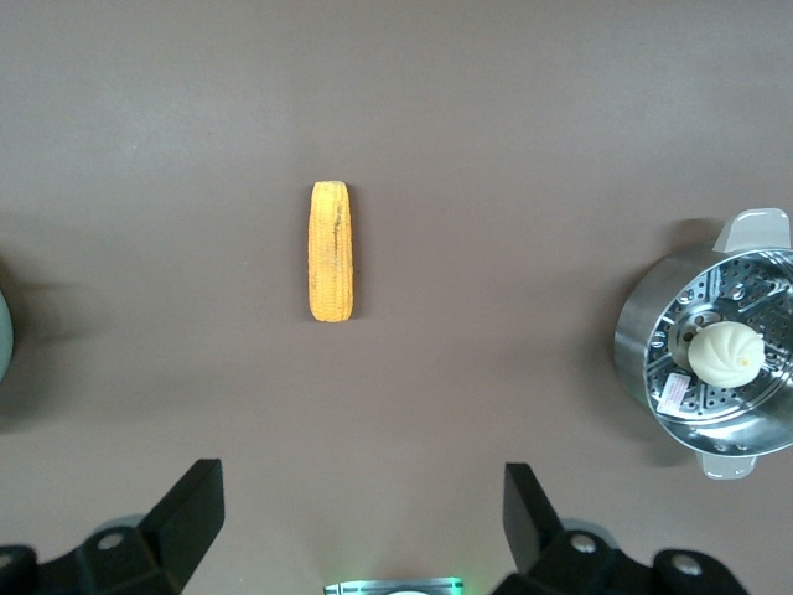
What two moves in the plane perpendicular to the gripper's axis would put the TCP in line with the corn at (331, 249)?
Left: 5.9cm, up: 7.2cm.

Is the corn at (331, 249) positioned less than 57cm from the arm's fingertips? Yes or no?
Yes.

